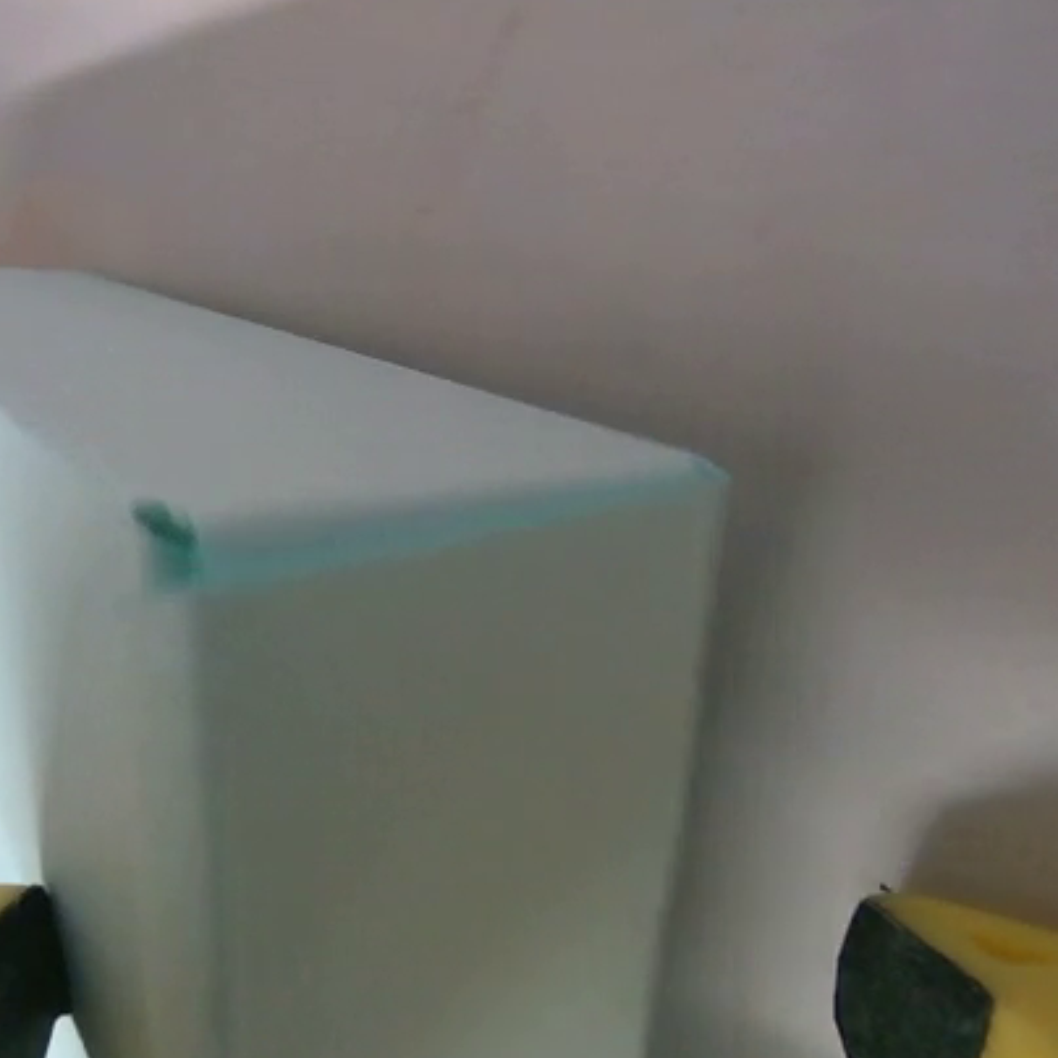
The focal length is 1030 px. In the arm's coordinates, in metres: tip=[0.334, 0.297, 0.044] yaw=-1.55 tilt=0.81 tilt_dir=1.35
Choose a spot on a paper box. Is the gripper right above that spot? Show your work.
Paper box: pixel (391, 807)
Spot straight below the gripper: (449, 936)
Error right in the picture ≈ 0.009 m, after correcting for the viewing angle (in raw pixels, the point is left of the landing spot)
Error up in the picture ≈ 0.023 m
Picture right, in the arm's axes = (cos(yaw), sin(yaw)) = (cos(-1.55), sin(-1.55)) = (0.021, -1.000)
Picture up, in the arm's axes = (-sin(yaw), cos(yaw)) = (1.000, 0.021)
Move = error right × picture right + error up × picture up = 0.009 × (0.021, -1.000) + 0.023 × (1.000, 0.021) = (0.023, -0.009) m
New position = tip + move = (0.334, 0.297) + (0.023, -0.009) = (0.357, 0.288) m
Distance to move = √(0.023² + (-0.009)²) = 0.025 m
Lined up (within 0.02 m)? 0.025 ≥ 0.02, so no
